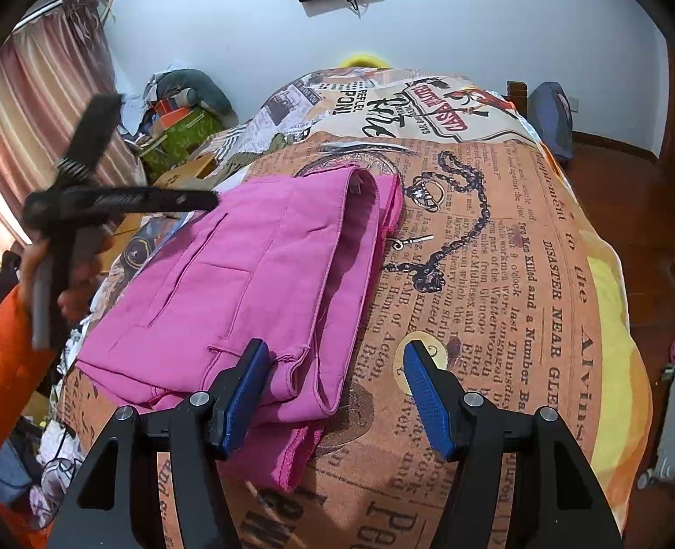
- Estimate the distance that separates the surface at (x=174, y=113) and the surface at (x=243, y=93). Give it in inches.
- 18.1 inches
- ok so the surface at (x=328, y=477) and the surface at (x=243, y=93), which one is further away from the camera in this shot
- the surface at (x=243, y=93)
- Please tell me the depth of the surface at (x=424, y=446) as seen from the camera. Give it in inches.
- 4.1 inches
